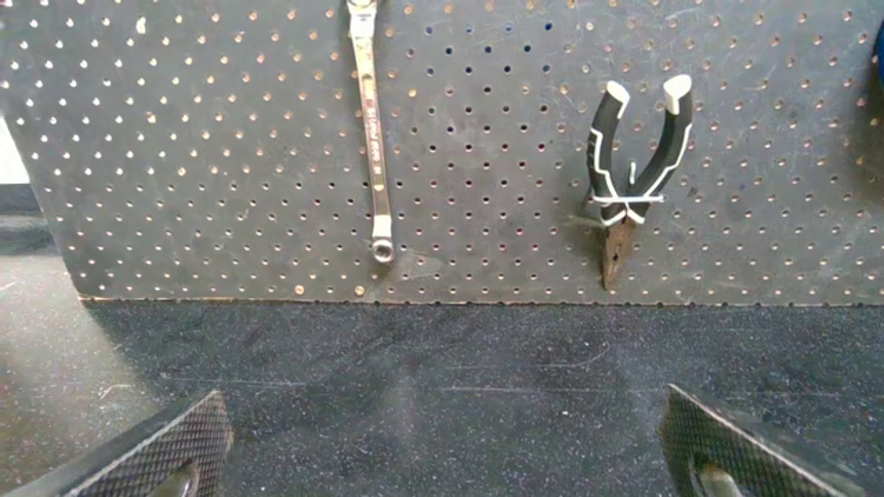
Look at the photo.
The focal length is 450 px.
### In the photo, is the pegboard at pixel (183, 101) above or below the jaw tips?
Above.

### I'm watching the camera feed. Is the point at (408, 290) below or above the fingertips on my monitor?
Above.

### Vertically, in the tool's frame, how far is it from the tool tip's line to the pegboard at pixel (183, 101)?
2.6 centimeters up.

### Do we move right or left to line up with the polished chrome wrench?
Left.

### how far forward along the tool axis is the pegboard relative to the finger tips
Approx. 25.6 centimeters.

